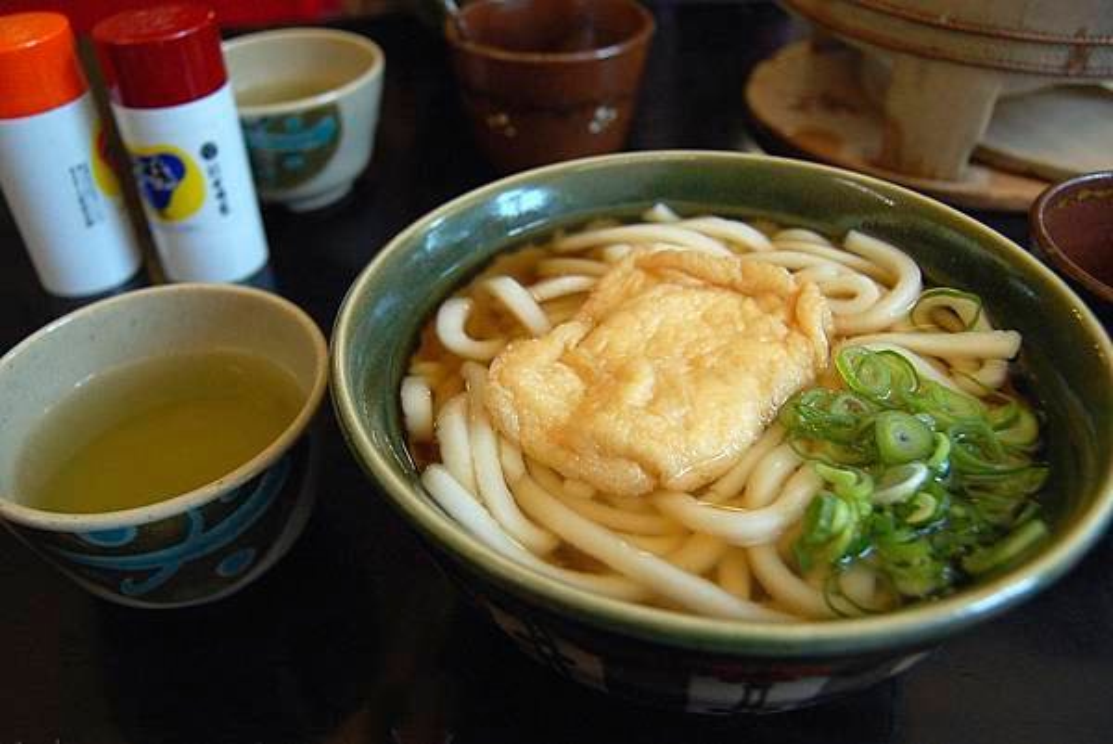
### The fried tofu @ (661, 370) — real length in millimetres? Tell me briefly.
Looks like 82 millimetres.

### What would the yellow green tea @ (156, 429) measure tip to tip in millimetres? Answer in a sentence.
That's around 76 millimetres.

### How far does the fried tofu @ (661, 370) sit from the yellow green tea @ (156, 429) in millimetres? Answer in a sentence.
I'd say 138 millimetres.

